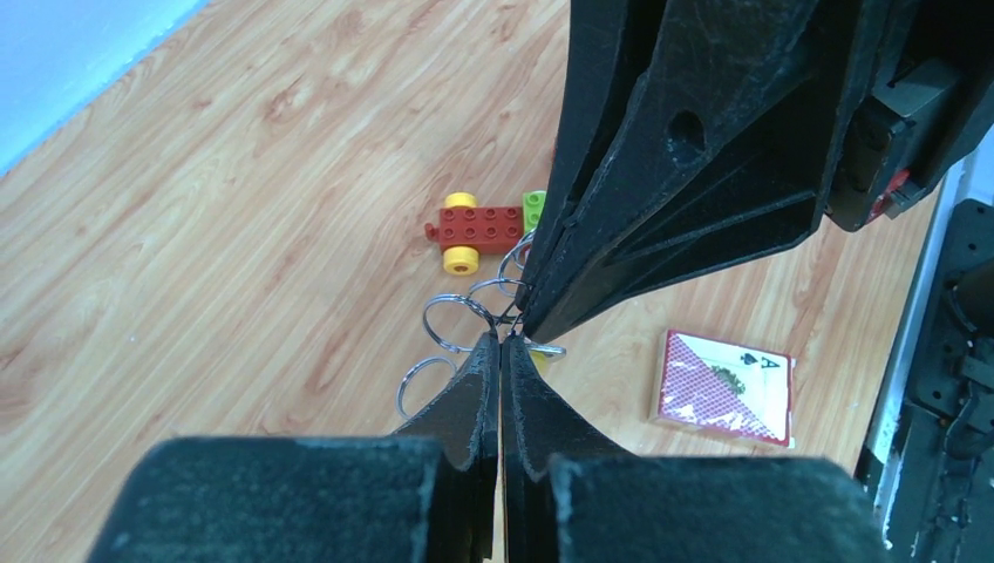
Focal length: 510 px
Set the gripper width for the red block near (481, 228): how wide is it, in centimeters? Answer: Approximately 3.1 cm.
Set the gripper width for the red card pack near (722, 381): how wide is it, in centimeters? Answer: Approximately 6.4 cm.
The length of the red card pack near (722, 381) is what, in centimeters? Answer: Approximately 9.2 cm.
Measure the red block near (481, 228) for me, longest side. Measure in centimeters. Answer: Approximately 7.4 cm.
